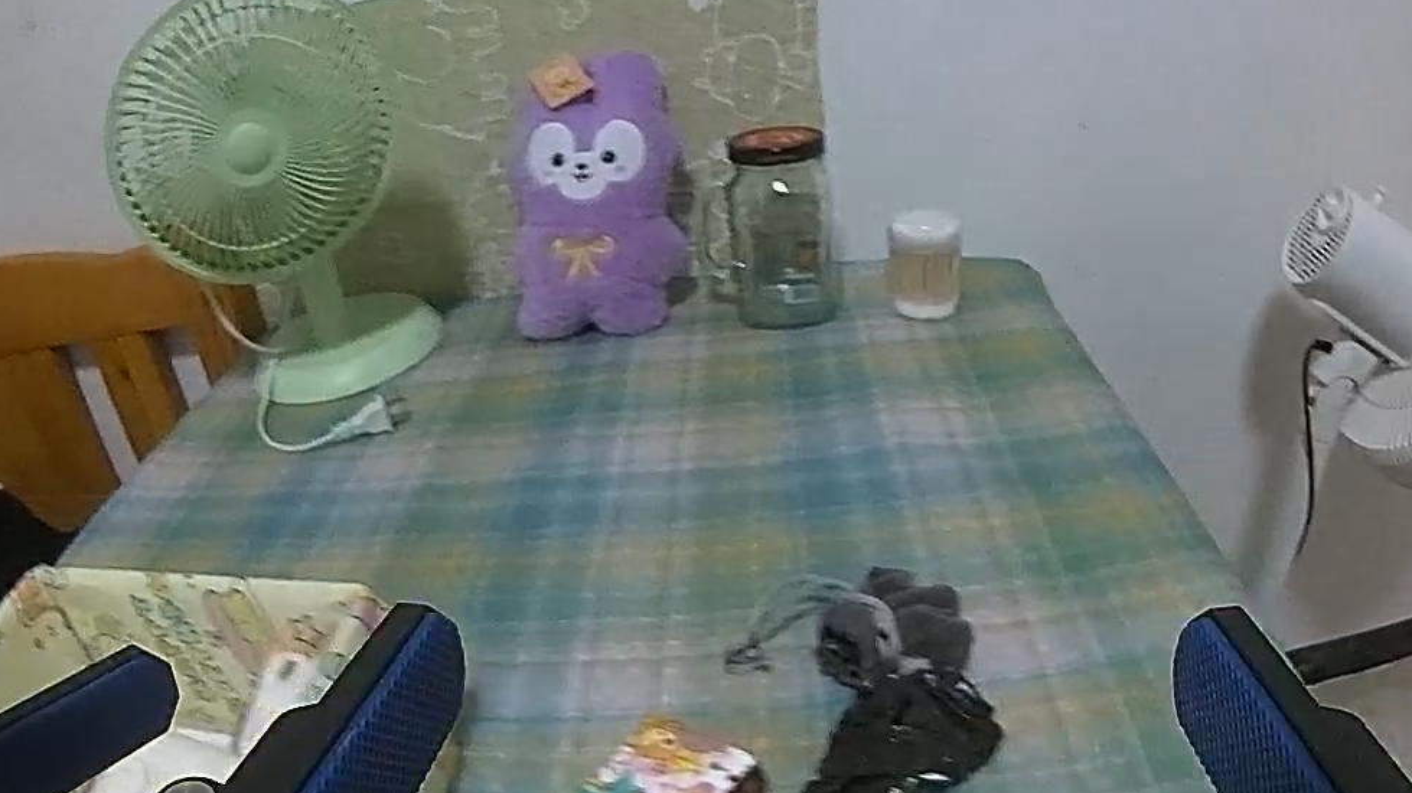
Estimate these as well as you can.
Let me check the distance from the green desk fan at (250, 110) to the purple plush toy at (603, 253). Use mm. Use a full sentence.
The distance separating the green desk fan at (250, 110) and the purple plush toy at (603, 253) is roughly 282 mm.
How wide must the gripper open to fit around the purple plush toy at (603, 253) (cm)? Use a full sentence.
The span of the purple plush toy at (603, 253) from edge to edge is 11.6 cm.
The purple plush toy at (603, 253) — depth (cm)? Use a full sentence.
Seen from the camera, the purple plush toy at (603, 253) lies at a depth of 64.6 cm.
